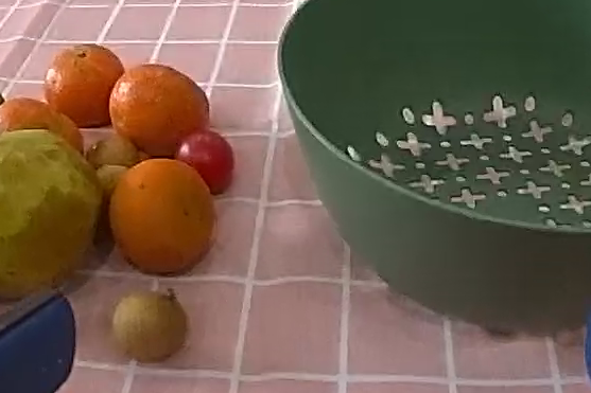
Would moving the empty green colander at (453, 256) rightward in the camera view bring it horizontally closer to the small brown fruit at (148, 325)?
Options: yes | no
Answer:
no
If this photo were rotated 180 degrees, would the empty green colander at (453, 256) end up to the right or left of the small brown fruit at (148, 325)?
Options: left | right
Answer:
left
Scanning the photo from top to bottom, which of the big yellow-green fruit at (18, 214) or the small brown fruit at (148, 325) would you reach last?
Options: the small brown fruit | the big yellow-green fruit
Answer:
the small brown fruit
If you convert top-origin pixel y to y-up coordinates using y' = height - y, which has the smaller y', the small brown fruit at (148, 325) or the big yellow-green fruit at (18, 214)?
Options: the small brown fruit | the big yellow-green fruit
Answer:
the small brown fruit
